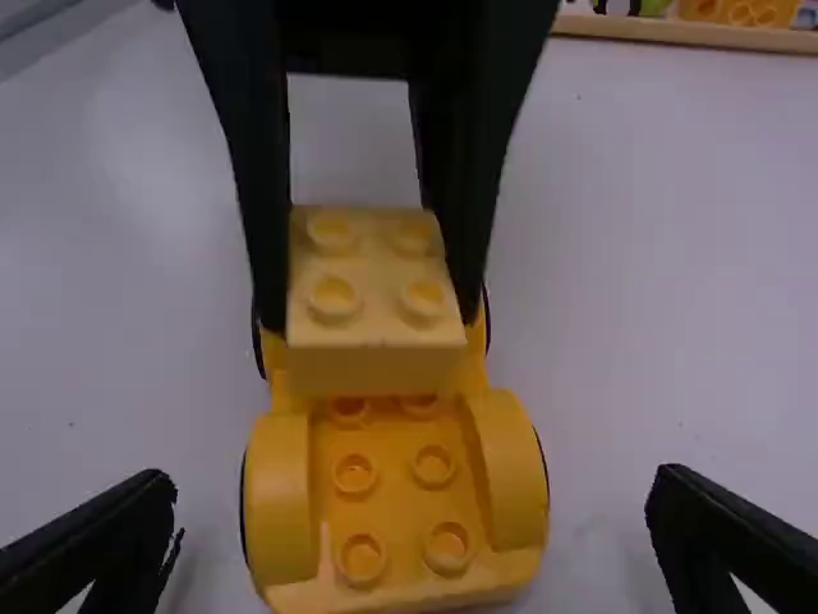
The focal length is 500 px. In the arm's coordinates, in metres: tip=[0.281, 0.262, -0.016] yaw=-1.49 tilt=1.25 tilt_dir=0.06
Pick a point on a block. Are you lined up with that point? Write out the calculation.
Block: pixel (372, 308)
Going straight down, the gripper lands at: (413, 505)
Offset right in the image ≈ -0.008 m
Offset up in the image ≈ 0.023 m
Image right, in the arm's axes = (cos(yaw), sin(yaw)) = (cos(-1.49), sin(-1.49)) = (0.081, -0.997)
Image up, in the arm's axes = (-sin(yaw), cos(yaw)) = (0.997, 0.081)
Move = offset right × image right + offset up × image up = -0.008 × (0.081, -0.997) + 0.023 × (0.997, 0.081) = (0.022, 0.010) m
Goal = tip + move = (0.281, 0.262) + (0.022, 0.010) = (0.303, 0.272) m
Distance to move = √(0.022² + 0.010²) = 0.024 m
Lined up (within 0.02 m)? 0.024 ≥ 0.02, so no
